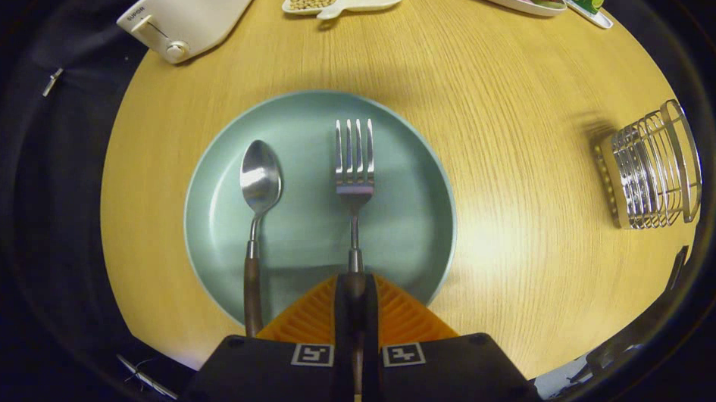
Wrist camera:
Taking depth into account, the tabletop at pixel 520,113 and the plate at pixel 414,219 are 5.3 in apart.
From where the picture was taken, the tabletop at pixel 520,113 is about 6.3 in away.
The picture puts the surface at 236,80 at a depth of 8.8 in.
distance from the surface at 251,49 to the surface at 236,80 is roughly 2.3 in
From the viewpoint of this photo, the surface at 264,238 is 7.2 in away.
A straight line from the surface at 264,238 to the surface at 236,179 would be 2.4 in long.
